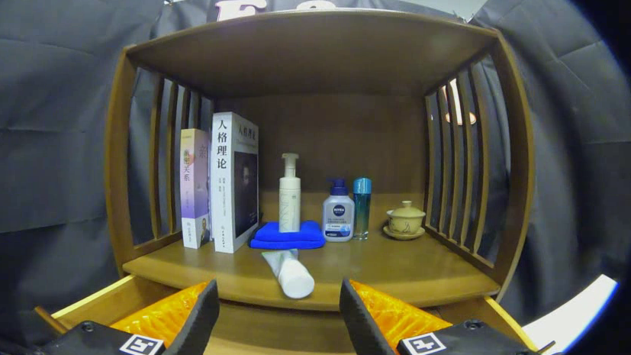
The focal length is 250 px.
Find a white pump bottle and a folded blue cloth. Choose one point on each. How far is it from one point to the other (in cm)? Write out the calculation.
White pump bottle: at (289, 195), depth ≈ 48.9 cm
Folded blue cloth: at (289, 240), depth ≈ 43.5 cm
Gap across the image ≈ 8.8 cm
Depth gap = 48.9 − 43.5 = 5.4 cm
Straight-line distance = √(gap across the image² + depth gap²) = √(8.8² + 5.4²) = 10.3 cm
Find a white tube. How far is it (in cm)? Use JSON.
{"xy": [292, 275], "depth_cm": 25.6}
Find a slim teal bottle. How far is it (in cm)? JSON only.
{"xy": [362, 205], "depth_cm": 47.2}
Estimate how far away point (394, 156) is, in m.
0.544
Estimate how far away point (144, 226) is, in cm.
84.0
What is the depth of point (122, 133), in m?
0.305
